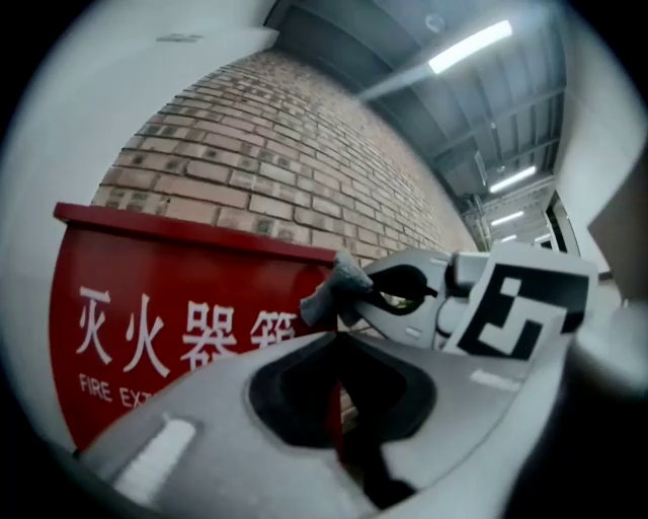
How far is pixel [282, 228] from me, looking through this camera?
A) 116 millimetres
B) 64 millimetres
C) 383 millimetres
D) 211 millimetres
C)
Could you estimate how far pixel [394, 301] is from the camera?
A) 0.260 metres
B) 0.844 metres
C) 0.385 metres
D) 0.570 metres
D)
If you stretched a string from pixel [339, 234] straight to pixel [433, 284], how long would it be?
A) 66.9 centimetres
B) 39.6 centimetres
B)
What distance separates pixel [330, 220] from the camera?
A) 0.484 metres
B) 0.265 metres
A)
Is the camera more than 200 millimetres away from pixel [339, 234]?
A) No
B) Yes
B)
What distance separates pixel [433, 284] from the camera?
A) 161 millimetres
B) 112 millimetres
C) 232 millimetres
B)
